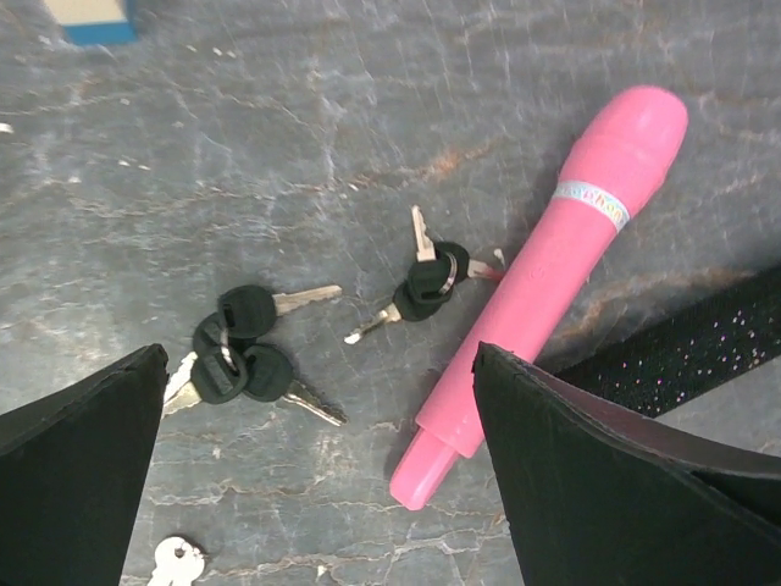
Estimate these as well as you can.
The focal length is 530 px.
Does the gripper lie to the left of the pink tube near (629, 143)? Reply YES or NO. YES
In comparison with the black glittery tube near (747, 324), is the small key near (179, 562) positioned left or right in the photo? Left
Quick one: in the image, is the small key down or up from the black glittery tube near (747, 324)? Down
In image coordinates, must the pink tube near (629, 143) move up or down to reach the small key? Down
